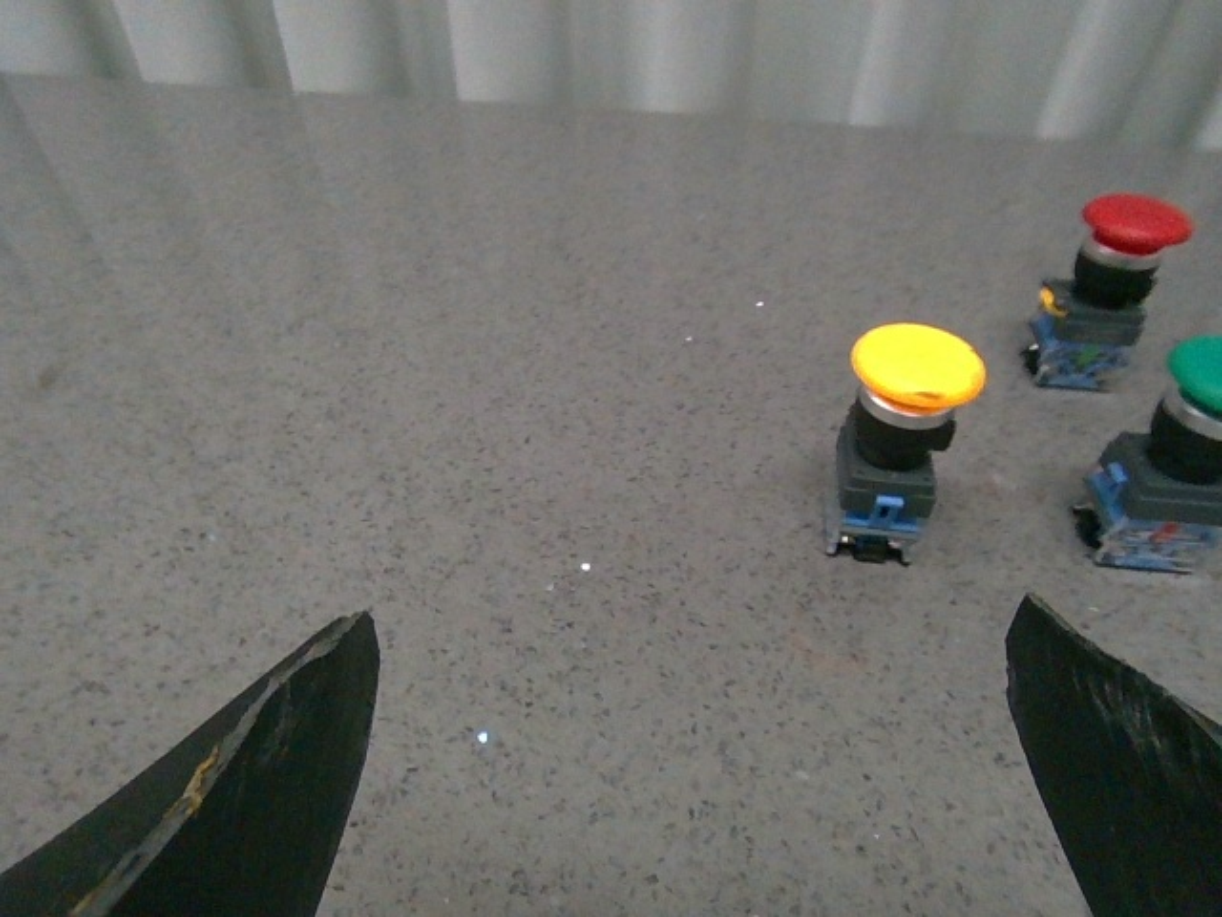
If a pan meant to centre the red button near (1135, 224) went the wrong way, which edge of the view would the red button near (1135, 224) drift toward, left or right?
right
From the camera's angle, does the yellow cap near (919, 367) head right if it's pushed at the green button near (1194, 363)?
yes
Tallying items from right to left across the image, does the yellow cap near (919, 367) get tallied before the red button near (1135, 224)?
no
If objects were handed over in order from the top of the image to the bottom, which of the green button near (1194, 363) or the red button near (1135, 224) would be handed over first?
the red button
